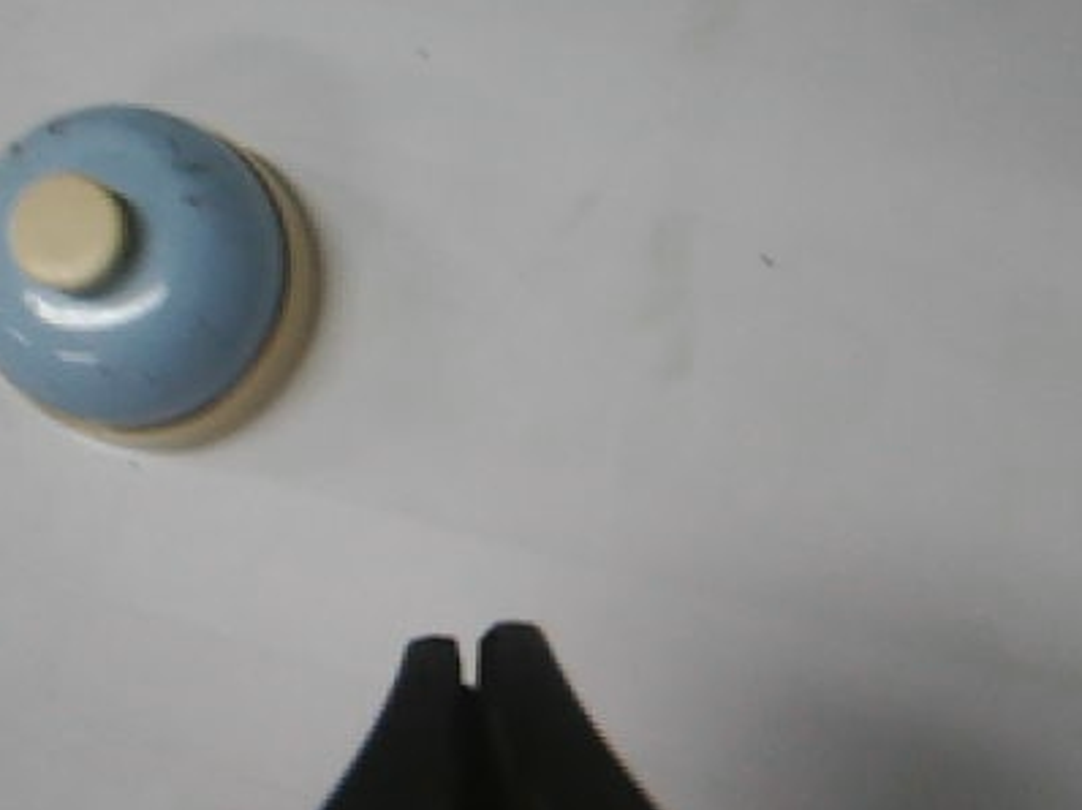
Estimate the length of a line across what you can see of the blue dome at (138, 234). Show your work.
Real span ≈ 5.9 cm
Edge pixels: (51, 409), (193, 125)
Span in pixels = √((193 - 51)² + (409 - 125)²) = 318 px
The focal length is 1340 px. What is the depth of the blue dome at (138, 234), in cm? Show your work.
Distance from the camera = focal length · real span / span in pixels = 1340 · 5.9 / 318 = 24.9 cm
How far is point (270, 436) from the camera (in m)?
0.265
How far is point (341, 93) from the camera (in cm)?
27.7
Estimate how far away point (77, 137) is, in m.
0.241
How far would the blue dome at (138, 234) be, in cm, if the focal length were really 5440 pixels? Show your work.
Distance from the camera = focal length · real span / span in pixels = 5440 · 5.9 / 318 = 100.9 cm
